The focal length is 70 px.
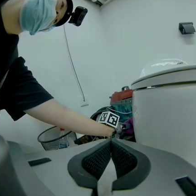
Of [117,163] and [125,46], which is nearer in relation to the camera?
[117,163]

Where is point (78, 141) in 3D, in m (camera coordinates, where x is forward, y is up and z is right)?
(0.480, -0.333, -0.165)

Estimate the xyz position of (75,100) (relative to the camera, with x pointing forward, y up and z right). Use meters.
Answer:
(0.644, -0.017, -0.215)

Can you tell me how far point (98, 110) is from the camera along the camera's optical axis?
76.6cm

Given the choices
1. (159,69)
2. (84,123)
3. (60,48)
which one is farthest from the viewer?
(60,48)

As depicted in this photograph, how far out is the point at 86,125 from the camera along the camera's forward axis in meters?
0.286

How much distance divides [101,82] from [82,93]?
29.4cm

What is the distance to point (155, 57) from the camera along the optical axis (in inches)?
23.00

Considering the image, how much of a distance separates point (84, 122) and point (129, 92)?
47.7cm

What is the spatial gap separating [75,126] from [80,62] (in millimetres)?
674

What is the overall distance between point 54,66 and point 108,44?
95.9 centimetres

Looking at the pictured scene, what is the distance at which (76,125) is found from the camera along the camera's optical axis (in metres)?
0.276

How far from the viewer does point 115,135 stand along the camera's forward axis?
1.040 feet

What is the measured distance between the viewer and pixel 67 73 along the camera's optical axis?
62.6 cm

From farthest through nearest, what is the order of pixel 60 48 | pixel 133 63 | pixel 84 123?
pixel 133 63
pixel 60 48
pixel 84 123

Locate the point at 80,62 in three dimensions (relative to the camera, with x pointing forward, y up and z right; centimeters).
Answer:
(70.9, 38.6, -20.0)

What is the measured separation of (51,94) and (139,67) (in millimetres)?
1002

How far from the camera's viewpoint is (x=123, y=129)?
343 millimetres

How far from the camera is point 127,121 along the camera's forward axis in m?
0.394

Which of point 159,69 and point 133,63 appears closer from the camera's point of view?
point 159,69

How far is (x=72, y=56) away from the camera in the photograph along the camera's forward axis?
66.6 centimetres

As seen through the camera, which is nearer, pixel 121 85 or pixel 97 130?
pixel 97 130

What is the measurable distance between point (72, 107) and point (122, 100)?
17.78 inches
